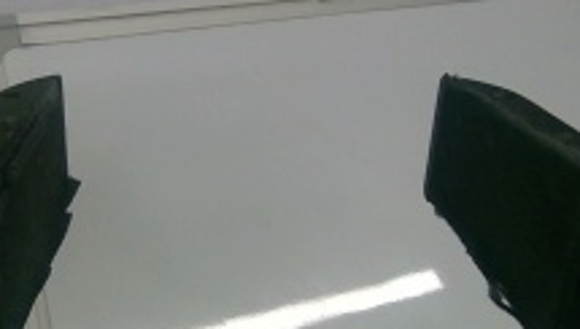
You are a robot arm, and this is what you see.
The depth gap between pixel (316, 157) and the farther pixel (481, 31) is 74 millimetres.
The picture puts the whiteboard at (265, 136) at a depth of 232 millimetres.
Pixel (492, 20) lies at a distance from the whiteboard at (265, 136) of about 155 millimetres.
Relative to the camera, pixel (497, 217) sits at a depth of 94 millimetres.
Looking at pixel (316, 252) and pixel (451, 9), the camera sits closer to pixel (316, 252).
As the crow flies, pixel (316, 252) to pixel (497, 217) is 121 millimetres.
